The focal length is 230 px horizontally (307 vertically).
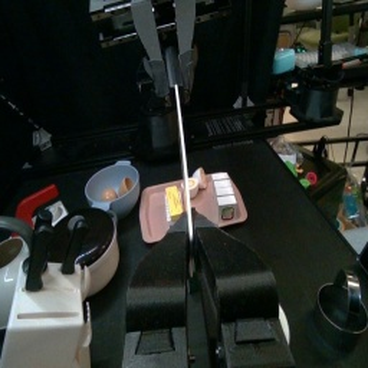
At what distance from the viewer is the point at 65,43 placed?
692mm

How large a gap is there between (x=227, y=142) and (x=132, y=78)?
35.3 centimetres

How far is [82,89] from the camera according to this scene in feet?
2.46

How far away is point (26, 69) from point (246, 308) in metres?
0.88

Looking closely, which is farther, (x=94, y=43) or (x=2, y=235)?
(x=94, y=43)

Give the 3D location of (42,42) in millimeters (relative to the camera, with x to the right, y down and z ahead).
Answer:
(-436, -330, 683)

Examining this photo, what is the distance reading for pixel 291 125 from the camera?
69.7 cm

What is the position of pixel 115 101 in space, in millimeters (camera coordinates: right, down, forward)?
(-238, -218, 774)

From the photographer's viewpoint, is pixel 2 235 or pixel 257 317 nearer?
pixel 257 317

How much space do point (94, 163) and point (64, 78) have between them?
9.93 inches

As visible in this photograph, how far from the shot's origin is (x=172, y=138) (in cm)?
64.1

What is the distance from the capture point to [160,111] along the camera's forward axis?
2.010ft

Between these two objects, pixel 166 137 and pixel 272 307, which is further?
pixel 166 137

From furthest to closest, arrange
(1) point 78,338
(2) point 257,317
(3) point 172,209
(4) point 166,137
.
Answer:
1. (4) point 166,137
2. (3) point 172,209
3. (1) point 78,338
4. (2) point 257,317

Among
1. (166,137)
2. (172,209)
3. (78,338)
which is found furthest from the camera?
(166,137)

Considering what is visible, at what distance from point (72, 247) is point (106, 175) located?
33.6 cm

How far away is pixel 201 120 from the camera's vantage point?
78.8cm

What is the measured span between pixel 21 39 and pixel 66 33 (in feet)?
0.44

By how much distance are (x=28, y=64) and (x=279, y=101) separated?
2.682 feet

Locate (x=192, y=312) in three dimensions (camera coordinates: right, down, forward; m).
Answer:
(0.011, 0.142, 0.334)

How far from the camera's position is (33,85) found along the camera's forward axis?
0.73 meters

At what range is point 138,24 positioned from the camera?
0.19 metres

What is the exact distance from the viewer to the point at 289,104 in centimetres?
72.6
